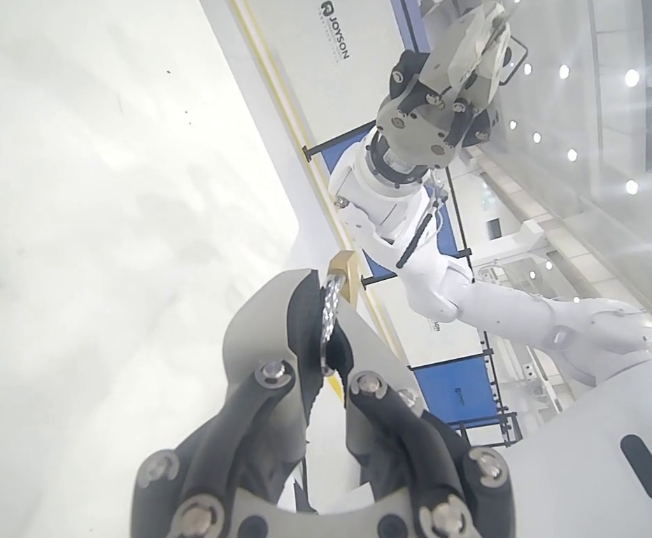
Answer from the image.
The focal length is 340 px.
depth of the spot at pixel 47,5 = 0.295 meters
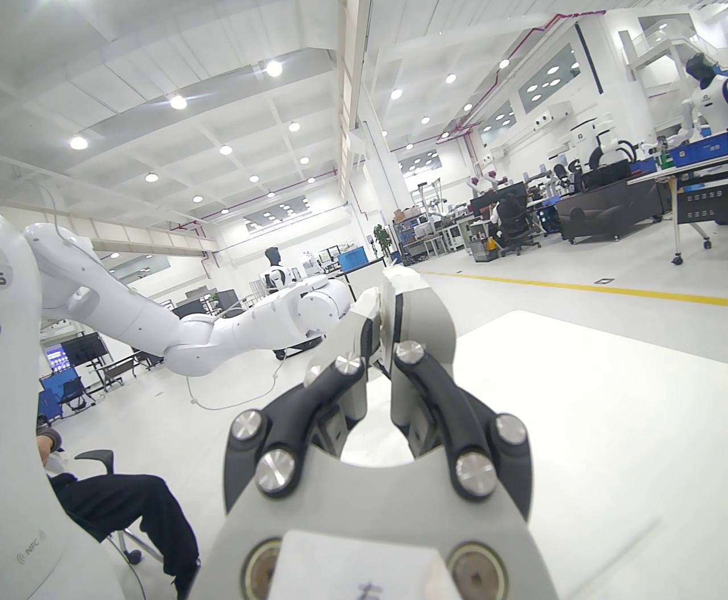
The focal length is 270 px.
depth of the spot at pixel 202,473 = 1.726 meters
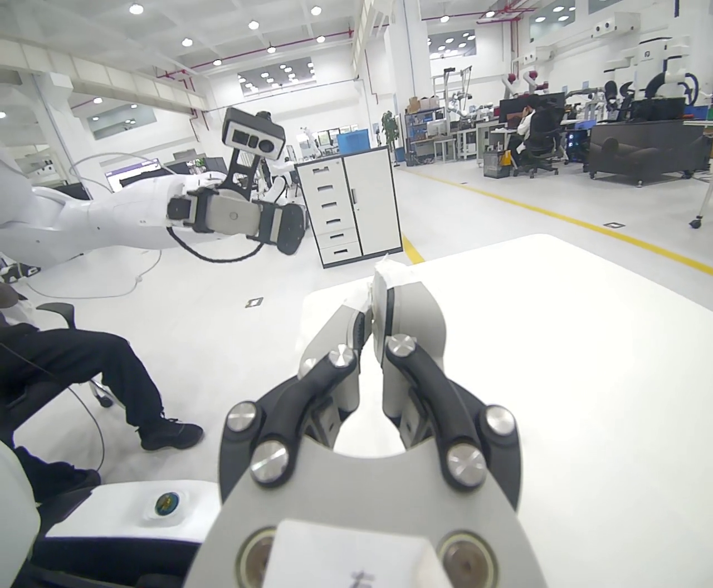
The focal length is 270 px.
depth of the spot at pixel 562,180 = 3.322 meters
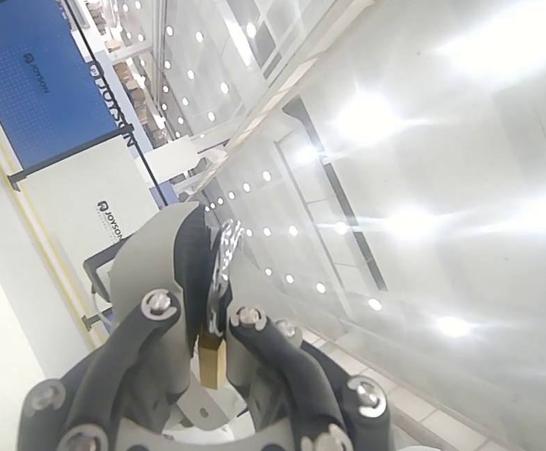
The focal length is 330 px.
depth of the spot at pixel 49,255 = 2.774 meters
